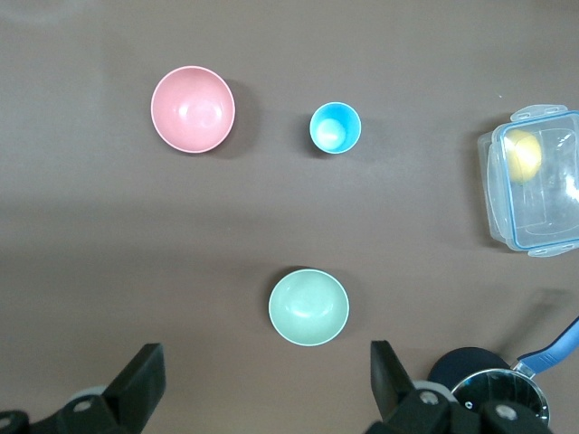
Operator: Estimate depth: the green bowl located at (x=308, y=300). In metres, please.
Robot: 0.633 m
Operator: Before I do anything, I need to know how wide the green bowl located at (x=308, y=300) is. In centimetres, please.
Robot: 13.4 cm
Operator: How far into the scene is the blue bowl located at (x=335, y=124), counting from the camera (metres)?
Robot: 0.586 m
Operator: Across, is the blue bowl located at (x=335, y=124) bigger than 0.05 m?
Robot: yes
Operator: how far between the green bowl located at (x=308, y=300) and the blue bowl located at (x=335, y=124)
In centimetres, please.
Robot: 31.3 cm
